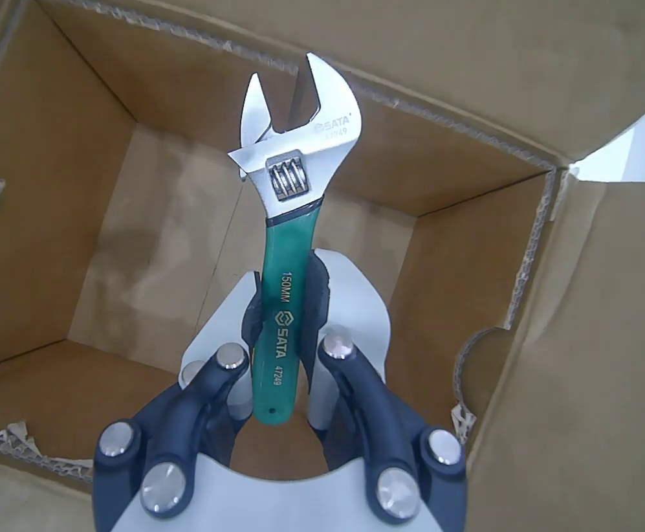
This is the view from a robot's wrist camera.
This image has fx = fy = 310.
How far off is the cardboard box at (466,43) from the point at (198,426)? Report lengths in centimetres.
Roughly 16.7 cm

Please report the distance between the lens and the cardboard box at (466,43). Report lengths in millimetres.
Roughly 130 mm

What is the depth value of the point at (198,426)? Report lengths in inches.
Roughly 2.6 in

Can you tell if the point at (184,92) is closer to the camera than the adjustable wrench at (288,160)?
No

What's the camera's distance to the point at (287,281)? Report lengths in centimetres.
Roughly 12.0 cm

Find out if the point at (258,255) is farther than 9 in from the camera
Yes

